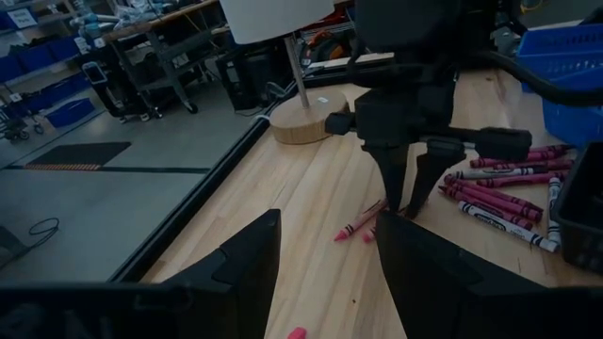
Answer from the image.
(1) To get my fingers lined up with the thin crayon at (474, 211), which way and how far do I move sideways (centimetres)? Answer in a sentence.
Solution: Compared with the fingertips, the thin crayon at (474, 211) sits off to the side by 15.2 centimetres to the right.
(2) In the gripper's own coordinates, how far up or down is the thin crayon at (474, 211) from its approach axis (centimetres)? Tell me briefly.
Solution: It's 7.8 centimetres down.
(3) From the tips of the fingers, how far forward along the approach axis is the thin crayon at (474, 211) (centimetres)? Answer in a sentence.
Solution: Ignoring sideways offset, the thin crayon at (474, 211) is ahead of the fingertips along the approach axis by 16.3 centimetres.
